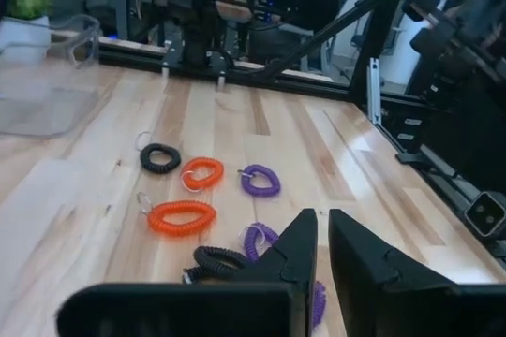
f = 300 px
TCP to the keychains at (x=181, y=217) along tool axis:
0.16m
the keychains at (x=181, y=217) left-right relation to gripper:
left
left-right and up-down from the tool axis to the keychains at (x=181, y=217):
left by 0.12m, then down by 0.09m
